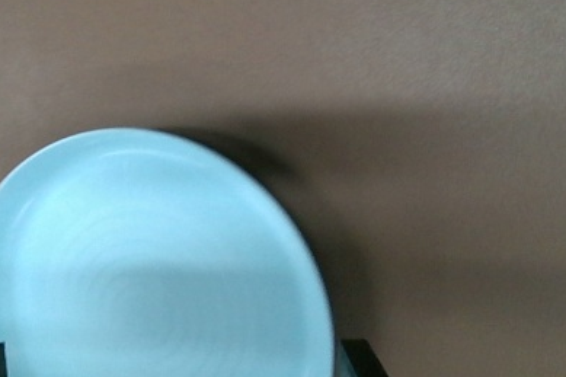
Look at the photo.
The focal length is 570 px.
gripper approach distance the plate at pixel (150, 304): 10.9 cm.
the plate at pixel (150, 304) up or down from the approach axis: Down.
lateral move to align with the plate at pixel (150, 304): 1.7 cm left.
